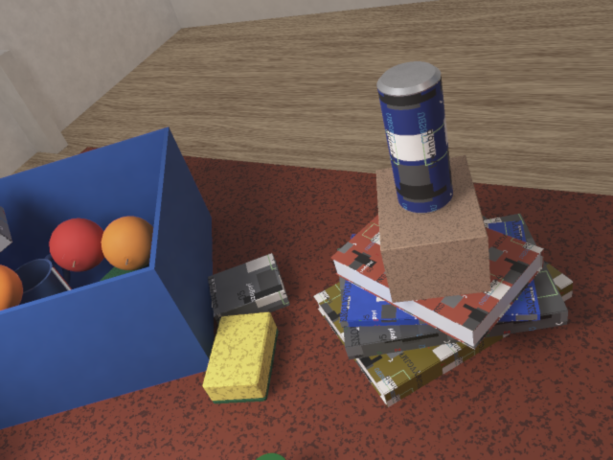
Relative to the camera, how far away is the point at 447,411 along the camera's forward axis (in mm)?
542

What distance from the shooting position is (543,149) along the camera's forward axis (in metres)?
2.020

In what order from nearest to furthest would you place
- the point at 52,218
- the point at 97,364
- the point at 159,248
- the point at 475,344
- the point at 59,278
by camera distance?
the point at 475,344, the point at 159,248, the point at 97,364, the point at 59,278, the point at 52,218

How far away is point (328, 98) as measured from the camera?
2.731m

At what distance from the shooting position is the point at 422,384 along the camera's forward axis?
56.8 cm

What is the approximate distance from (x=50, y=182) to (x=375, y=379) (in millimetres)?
548

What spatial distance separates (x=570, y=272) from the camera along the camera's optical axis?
63.0 cm

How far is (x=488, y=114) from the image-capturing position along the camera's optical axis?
2276mm

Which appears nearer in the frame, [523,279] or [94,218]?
[523,279]

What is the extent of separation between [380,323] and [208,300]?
247 millimetres

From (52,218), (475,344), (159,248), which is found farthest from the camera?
(52,218)

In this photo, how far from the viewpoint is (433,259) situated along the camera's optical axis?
509 mm

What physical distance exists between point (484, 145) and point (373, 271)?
1694 mm

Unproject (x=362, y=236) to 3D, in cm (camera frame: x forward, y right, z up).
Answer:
(63.8, 6.5, -0.7)

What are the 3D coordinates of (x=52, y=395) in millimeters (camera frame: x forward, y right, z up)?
(642, -295, -192)

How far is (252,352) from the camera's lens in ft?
2.010

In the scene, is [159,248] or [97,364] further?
[97,364]

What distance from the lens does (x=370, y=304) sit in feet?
1.952

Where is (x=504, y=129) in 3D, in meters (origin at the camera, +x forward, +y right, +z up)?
(2.169, 0.775, 0.392)

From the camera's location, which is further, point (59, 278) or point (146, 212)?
point (146, 212)

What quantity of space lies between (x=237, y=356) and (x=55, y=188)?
40.3cm

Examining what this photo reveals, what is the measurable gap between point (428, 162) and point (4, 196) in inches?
24.93

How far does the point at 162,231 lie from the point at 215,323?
0.527ft
